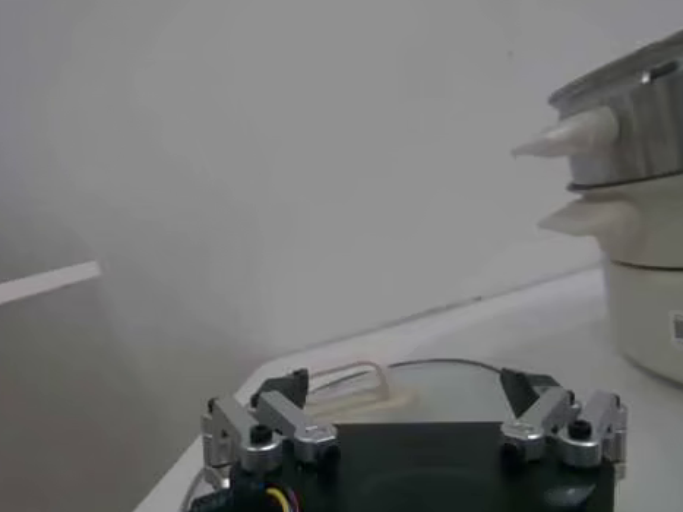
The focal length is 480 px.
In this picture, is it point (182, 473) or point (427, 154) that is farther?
point (427, 154)

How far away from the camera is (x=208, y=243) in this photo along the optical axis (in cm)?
76.3

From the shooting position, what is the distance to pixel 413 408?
1.387ft

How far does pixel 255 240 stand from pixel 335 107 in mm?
232

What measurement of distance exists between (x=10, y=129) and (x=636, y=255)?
0.873 m

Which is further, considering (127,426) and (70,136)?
(127,426)

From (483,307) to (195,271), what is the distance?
1.458 ft

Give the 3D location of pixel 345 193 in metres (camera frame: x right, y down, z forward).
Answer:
(0.008, -0.092, 0.718)

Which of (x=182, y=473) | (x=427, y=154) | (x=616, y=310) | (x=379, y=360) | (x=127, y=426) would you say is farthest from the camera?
(x=127, y=426)

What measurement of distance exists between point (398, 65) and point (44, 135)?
1.808ft

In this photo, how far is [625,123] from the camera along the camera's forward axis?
0.276m

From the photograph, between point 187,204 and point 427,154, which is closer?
point 427,154

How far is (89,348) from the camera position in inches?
32.45

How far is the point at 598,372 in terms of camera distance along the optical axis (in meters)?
0.372

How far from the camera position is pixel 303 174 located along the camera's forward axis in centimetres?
72.3

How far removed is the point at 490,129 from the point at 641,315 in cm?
41.8

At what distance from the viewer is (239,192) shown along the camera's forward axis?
2.436 ft

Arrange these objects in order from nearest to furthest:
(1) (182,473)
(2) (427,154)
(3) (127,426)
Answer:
(1) (182,473)
(2) (427,154)
(3) (127,426)

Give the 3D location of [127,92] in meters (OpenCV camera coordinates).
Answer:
(-0.316, -0.242, 0.744)

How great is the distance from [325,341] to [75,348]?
0.423 m

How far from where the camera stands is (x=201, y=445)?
1.727 feet

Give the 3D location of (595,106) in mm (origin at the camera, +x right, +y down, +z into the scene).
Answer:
(162, -95, 293)

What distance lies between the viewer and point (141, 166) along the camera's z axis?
0.759 meters
